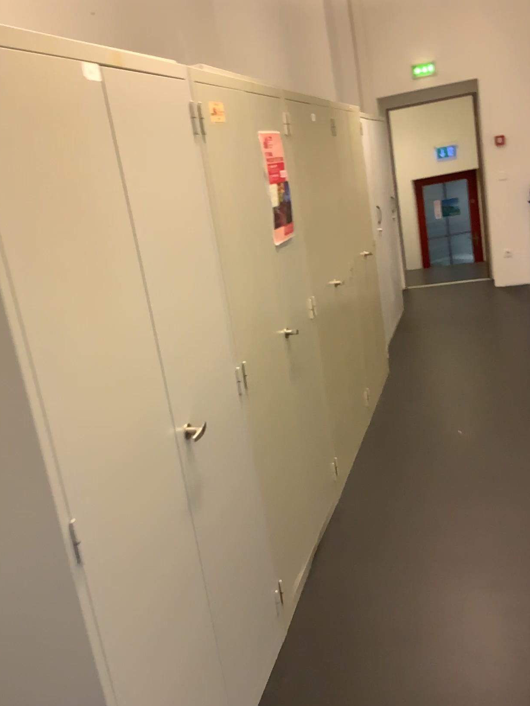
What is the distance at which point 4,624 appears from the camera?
1368 mm

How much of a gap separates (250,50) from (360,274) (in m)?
1.58

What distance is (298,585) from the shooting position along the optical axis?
8.79 ft

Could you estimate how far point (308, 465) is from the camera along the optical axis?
2.98 m

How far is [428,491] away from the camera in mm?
3270

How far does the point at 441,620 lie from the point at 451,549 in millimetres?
444

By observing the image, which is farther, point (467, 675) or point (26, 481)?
point (467, 675)

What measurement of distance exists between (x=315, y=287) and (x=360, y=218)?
1.86 meters

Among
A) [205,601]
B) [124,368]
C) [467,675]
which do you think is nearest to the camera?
[124,368]

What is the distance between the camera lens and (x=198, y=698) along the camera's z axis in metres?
1.78

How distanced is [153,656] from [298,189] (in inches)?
85.2

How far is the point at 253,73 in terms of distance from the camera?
444cm

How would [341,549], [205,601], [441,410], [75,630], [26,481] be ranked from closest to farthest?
[26,481]
[75,630]
[205,601]
[341,549]
[441,410]

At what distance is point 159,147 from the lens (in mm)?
1806

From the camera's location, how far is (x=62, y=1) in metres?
2.88

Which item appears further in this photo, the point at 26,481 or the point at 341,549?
the point at 341,549

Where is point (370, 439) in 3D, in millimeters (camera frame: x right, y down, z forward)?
(604, 495, 4007)

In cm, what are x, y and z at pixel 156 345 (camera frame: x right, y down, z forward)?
(-27, -2, 170)

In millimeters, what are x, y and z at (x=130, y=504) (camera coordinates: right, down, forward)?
(-296, 333, 1528)

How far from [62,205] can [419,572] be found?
198 cm

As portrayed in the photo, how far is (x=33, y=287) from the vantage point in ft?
4.13

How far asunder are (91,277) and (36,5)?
6.03 ft
